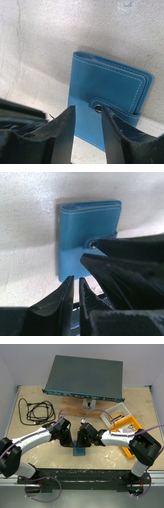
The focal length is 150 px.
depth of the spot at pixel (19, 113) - 121 mm
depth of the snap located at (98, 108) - 154 mm
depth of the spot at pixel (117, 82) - 132 mm
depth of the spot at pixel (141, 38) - 122 mm
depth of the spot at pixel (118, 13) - 125 mm
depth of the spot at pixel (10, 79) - 242 mm
